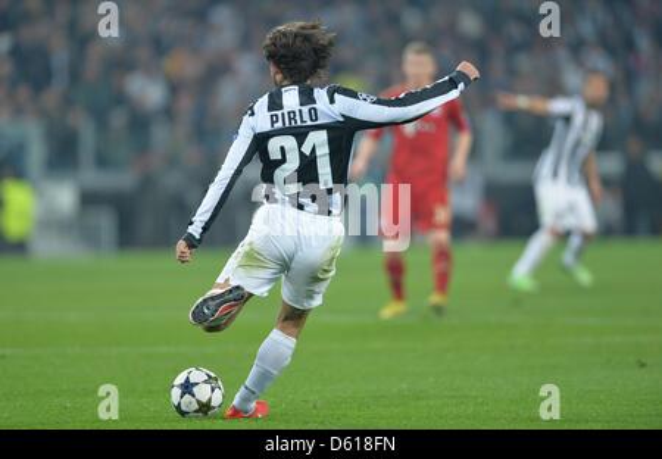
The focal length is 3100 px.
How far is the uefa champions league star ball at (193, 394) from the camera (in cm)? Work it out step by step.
Opposite edges: (169, 391), (224, 391)
Actual size ≈ 30.3 cm
Size in the image = 224 - 169 = 55 px
Depth = focal length * actual size / size in the image = 3100 * 30.3 / 55 = 1707.8 cm
